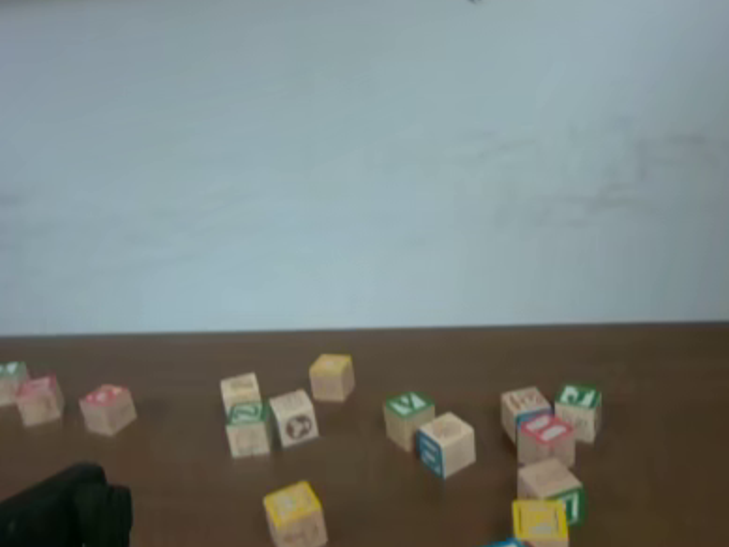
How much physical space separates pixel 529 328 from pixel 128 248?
451mm

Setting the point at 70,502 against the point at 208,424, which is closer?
the point at 70,502

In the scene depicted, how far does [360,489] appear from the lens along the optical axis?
17.18 inches

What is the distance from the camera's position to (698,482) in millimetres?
395

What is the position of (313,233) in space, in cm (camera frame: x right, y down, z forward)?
(-5.2, -4.3, 65.3)

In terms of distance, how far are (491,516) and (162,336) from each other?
18.29 inches

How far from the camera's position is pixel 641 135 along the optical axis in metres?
0.554

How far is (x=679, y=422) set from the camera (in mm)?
457

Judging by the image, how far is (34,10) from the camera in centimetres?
62.5

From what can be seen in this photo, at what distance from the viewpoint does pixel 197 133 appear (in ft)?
2.090

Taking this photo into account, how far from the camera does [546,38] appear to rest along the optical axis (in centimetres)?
54.2

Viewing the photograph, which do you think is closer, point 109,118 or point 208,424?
point 208,424

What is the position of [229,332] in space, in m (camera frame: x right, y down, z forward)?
(-0.152, 0.068, 0.710)

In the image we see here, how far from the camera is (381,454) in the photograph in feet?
1.542

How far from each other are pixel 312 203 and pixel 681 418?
40.0 cm

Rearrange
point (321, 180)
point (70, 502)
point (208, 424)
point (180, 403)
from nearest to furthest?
point (70, 502) < point (208, 424) < point (180, 403) < point (321, 180)

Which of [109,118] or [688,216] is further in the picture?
[109,118]

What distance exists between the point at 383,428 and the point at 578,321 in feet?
0.855

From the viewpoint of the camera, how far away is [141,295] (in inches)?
28.40

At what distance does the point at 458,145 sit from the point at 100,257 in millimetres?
422

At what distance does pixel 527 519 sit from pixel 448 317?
1.071 feet

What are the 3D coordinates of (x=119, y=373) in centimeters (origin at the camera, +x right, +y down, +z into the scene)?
(-25.3, 10.4, 65.0)

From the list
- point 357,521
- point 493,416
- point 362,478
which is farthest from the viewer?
point 493,416
